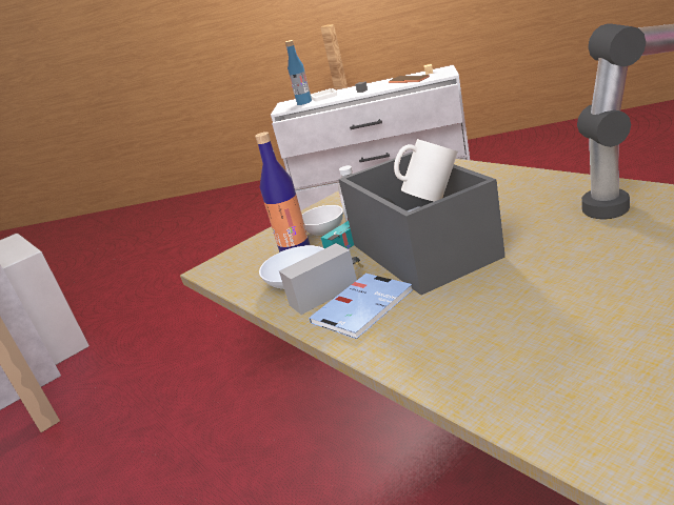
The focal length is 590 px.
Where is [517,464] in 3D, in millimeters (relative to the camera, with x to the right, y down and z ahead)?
(233, 274, 767)

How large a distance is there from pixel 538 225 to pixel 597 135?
0.224 meters

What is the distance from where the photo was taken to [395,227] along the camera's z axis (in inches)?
44.64

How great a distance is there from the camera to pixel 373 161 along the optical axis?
2.272 m

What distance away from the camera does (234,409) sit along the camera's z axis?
195.4 centimetres

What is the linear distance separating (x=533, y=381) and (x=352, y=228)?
608mm

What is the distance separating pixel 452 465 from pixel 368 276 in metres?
0.648

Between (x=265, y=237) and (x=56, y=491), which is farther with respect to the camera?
(x=56, y=491)

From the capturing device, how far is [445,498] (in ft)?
4.820

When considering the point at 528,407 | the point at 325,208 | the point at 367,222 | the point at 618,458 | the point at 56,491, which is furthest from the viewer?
the point at 56,491

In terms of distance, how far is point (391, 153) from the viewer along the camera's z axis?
88.66 inches

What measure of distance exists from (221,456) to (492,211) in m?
1.133

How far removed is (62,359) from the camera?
2.479m

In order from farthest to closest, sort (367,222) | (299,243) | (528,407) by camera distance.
(299,243)
(367,222)
(528,407)

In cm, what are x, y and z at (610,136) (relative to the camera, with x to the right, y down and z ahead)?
(53.5, -22.8, 116.5)

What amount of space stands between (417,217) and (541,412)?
0.412 m

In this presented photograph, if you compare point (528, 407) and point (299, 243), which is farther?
point (299, 243)

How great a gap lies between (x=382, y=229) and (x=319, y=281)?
0.539 feet

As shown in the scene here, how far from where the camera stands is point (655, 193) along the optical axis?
1.296m

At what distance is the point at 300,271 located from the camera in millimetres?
1159

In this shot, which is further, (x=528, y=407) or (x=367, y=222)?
(x=367, y=222)

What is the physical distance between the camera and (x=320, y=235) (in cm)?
147.9

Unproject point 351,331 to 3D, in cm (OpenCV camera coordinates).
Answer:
(2.5, 14.2, 106.5)
